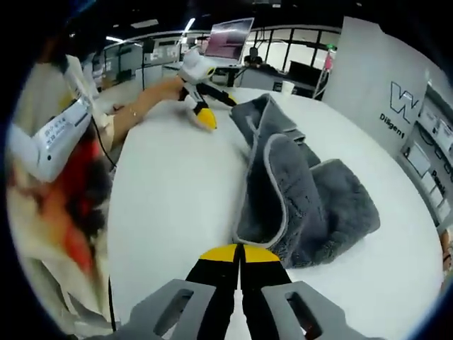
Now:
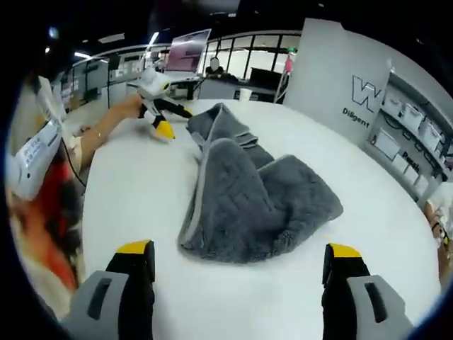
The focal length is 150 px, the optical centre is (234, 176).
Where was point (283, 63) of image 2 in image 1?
[323, 59]
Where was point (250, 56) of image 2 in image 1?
[290, 49]
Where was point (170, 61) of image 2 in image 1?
[210, 47]
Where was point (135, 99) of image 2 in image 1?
[175, 82]
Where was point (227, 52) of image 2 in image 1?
[266, 43]
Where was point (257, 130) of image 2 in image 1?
[302, 127]
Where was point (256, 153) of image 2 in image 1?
[303, 152]
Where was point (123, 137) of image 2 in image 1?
[160, 118]
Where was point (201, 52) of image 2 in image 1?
[244, 40]
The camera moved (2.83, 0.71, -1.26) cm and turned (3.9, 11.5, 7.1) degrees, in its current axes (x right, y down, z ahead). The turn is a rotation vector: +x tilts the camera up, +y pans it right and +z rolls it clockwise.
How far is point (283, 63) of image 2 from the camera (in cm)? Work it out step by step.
In image 1: (323, 59)
Lens distortion: too large to triangulate
Depth ≈ 283.8 cm
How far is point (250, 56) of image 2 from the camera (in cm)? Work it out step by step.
In image 1: (290, 49)
Lens distortion: too large to triangulate
Depth ≈ 345.5 cm
